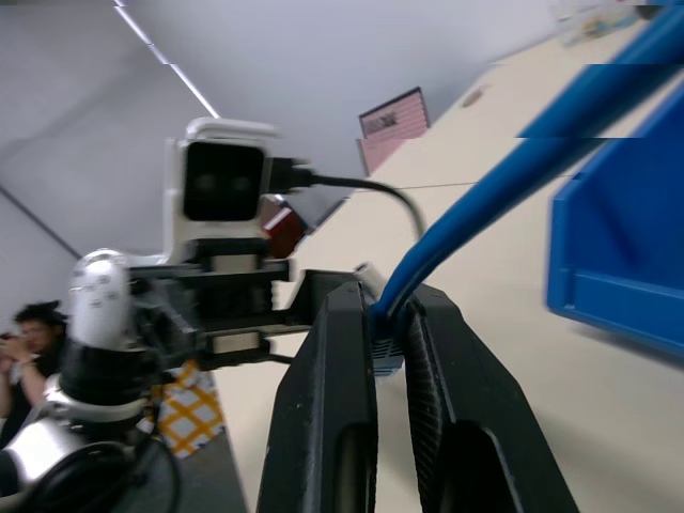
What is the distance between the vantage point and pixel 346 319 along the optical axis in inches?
2.97

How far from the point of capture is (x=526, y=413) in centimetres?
6.1

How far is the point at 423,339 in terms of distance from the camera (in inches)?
2.83

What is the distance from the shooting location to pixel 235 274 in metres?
0.19

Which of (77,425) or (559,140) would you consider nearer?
(559,140)

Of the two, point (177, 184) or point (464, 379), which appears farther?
point (177, 184)

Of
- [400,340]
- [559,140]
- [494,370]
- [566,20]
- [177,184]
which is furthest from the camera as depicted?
[566,20]

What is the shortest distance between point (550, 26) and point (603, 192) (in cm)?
63.2

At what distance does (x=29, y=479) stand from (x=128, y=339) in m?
0.10

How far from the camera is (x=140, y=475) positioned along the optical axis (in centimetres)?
28.7

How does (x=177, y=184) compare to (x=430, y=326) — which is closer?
(x=430, y=326)

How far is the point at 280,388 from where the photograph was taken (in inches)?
2.67

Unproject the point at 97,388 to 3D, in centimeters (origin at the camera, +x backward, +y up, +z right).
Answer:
(-27.6, -8.7, -15.7)

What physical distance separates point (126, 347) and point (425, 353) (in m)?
0.25

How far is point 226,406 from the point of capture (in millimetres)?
453

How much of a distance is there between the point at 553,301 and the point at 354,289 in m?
0.18

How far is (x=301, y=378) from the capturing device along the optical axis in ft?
0.22

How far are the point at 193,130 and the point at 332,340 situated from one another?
0.15m

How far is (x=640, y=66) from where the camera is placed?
0.04 metres

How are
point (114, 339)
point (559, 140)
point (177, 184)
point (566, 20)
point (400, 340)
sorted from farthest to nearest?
1. point (566, 20)
2. point (114, 339)
3. point (177, 184)
4. point (400, 340)
5. point (559, 140)

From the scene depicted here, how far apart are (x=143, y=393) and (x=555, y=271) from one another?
0.27 meters

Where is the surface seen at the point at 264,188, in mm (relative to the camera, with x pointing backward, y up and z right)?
(-209, 33, -35)

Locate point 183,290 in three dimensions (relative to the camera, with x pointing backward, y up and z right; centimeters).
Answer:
(-17.8, -1.4, -6.4)
